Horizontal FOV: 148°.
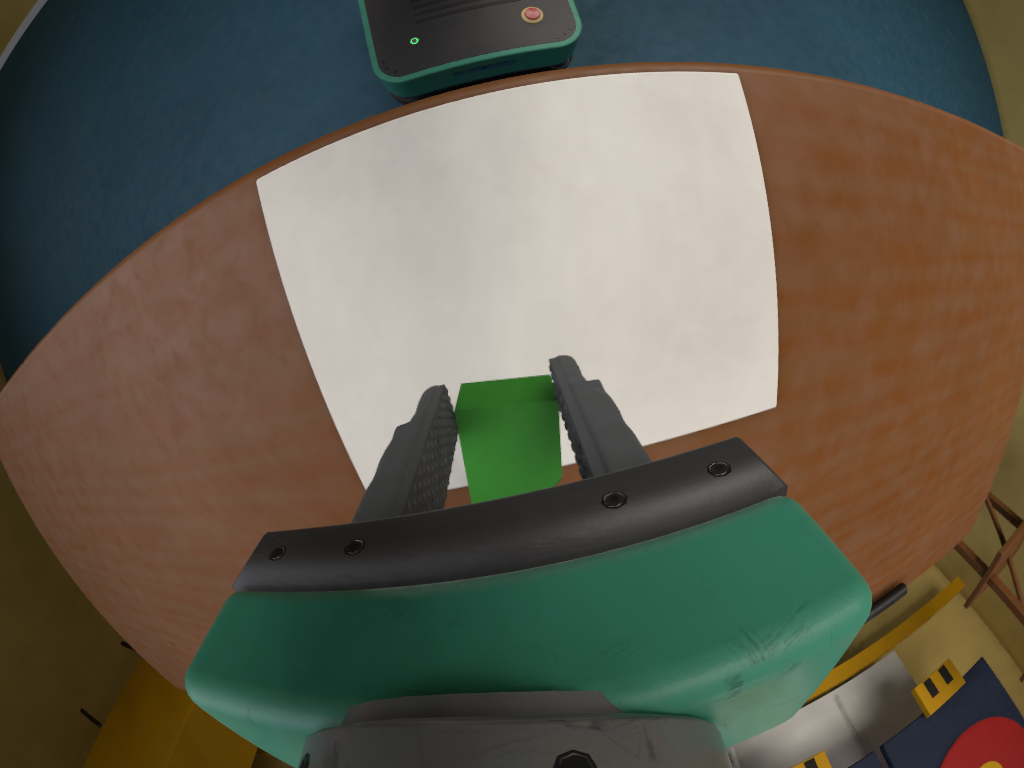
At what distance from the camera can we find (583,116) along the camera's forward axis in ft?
0.808

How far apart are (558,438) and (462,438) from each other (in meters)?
0.046

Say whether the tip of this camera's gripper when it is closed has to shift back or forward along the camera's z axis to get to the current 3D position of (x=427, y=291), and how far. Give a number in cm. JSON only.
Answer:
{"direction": "forward", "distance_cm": 10.8}

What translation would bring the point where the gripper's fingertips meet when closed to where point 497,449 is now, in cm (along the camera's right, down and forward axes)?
(-0.2, 2.7, 0.4)

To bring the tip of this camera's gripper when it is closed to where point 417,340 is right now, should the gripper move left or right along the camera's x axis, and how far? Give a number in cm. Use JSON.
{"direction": "left", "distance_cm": 7.0}

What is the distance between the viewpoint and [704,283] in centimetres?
29.4

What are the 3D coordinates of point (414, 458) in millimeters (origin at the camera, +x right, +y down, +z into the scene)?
(-31, 24, 122)

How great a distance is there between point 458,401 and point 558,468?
6.0 centimetres

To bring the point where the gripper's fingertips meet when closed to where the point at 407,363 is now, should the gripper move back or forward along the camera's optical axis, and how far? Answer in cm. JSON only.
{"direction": "forward", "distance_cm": 12.8}

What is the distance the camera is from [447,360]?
1.030 feet

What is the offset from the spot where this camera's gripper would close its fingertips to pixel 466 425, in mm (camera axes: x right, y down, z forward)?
(-17, 15, -1)

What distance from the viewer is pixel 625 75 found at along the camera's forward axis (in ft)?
0.762

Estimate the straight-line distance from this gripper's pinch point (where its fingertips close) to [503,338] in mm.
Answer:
129

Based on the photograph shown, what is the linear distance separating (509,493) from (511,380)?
0.059m

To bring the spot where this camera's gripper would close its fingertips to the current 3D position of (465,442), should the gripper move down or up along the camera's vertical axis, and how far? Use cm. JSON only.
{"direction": "down", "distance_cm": 2.3}

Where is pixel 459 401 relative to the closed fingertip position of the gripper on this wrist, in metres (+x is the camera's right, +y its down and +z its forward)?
(-0.021, 0.004, 0.005)

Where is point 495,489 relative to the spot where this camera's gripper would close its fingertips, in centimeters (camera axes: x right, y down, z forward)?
(-0.4, 4.9, 1.3)

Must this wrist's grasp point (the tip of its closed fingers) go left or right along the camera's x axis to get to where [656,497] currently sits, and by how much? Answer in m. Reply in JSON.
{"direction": "right", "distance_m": 0.030}

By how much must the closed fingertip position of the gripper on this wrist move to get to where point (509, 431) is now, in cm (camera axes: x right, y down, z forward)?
(0.3, 1.8, 0.0)

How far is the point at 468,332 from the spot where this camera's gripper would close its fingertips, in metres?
0.132
